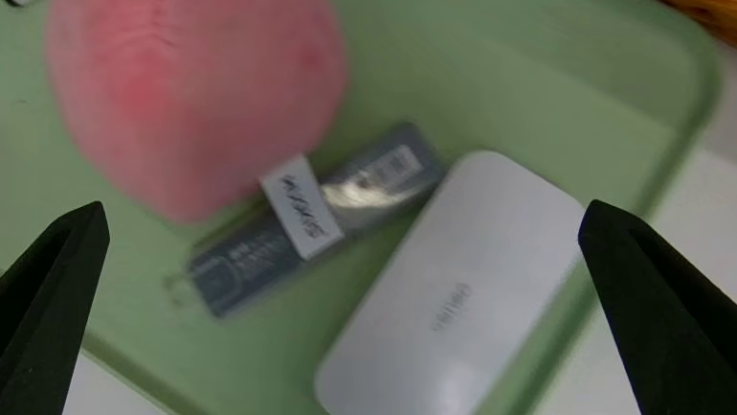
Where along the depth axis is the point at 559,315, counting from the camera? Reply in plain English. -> 28.4cm from the camera.
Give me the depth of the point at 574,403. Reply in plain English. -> Roughly 28.0cm.
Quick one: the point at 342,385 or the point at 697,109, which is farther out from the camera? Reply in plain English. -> the point at 697,109
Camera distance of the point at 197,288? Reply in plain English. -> Roughly 27.5cm.
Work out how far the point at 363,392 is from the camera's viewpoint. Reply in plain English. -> Depth: 25.4cm.
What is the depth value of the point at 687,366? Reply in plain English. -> Roughly 8.9cm.
